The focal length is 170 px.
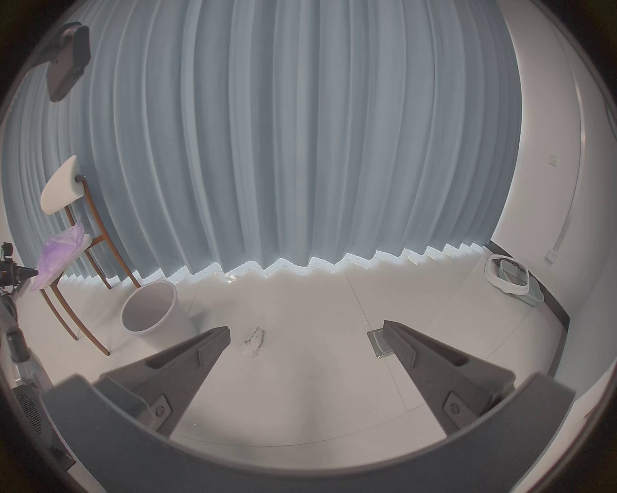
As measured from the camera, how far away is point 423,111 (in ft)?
1.75

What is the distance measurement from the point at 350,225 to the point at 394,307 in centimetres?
46.0

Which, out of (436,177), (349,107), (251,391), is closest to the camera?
(251,391)

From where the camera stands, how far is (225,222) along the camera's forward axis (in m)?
0.73

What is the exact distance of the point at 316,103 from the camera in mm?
516

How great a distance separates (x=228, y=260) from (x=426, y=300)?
104.1 centimetres

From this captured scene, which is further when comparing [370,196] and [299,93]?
[370,196]

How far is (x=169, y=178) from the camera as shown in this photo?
549mm

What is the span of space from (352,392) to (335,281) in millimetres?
519

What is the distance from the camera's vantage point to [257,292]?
0.78 metres

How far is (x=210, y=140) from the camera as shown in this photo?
516mm

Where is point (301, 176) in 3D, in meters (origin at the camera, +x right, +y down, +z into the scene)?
(-0.032, -0.284, 0.634)

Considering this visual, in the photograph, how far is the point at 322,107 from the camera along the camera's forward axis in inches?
20.49

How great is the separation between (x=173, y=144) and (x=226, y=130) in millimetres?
240

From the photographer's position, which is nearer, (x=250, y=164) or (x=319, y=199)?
(x=250, y=164)

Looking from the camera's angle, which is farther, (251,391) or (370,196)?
(370,196)

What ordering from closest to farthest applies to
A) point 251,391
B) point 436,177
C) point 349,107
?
1. point 251,391
2. point 349,107
3. point 436,177

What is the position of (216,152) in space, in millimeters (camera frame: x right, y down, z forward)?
(-372, -382, 562)

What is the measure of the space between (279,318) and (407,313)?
1.879 feet

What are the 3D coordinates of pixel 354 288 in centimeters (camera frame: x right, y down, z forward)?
(22.7, 20.2, 80.2)

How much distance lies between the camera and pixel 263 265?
85.9cm

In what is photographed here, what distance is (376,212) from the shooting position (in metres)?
0.81

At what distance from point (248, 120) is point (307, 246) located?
1.972 ft
